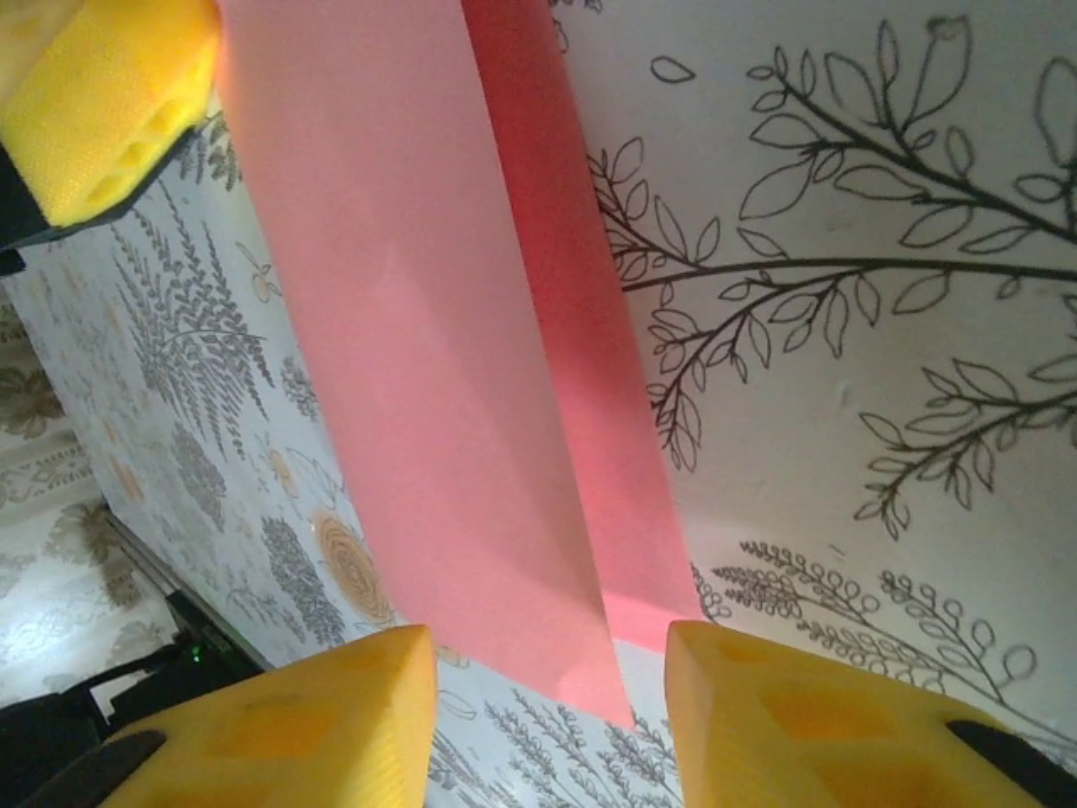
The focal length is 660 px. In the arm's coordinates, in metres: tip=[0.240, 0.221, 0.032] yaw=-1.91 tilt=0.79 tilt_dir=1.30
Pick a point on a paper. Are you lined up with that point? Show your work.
Paper: pixel (641, 556)
Where the gripper would land if it went straight down: (643, 577)
Offset right in the picture ≈ 0.000 m
Offset up in the picture ≈ 0.004 m
Picture right, in the arm's axes = (cos(yaw), sin(yaw)) = (cos(-1.91), sin(-1.91)) = (-0.333, -0.943)
Picture up, in the arm's axes = (-sin(yaw), cos(yaw)) = (0.943, -0.333)
Move = offset right × picture right + offset up × picture up = 0.000 × (-0.333, -0.943) + 0.004 × (0.943, -0.333) = (0.004, -0.001) m
Goal = tip + move = (0.240, 0.221) + (0.004, -0.001) = (0.244, 0.220) m
Distance to move = √(0.004² + (-0.001)²) = 0.004 m
Lined up (within 0.02 m)? 0.004 < 0.02, so yes
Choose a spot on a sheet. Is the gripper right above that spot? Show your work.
Sheet: pixel (884, 352)
Where the gripper would land if it went straight down: (643, 577)
Offset right in the picture ≈ 0.028 m
Offset up in the picture ≈ 0.047 m
Picture right, in the arm's axes = (cos(yaw), sin(yaw)) = (cos(-1.91), sin(-1.91)) = (-0.333, -0.943)
Picture up, in the arm's axes = (-sin(yaw), cos(yaw)) = (0.943, -0.333)
Move = offset right × picture right + offset up × picture up = 0.028 × (-0.333, -0.943) + 0.047 × (0.943, -0.333) = (0.035, -0.042) m
Goal = tip + move = (0.240, 0.221) + (0.035, -0.042) = (0.275, 0.179) m
Distance to move = √(0.035² + (-0.042)²) = 0.055 m
Lined up (within 0.02 m)? 0.055 ≥ 0.02, so no
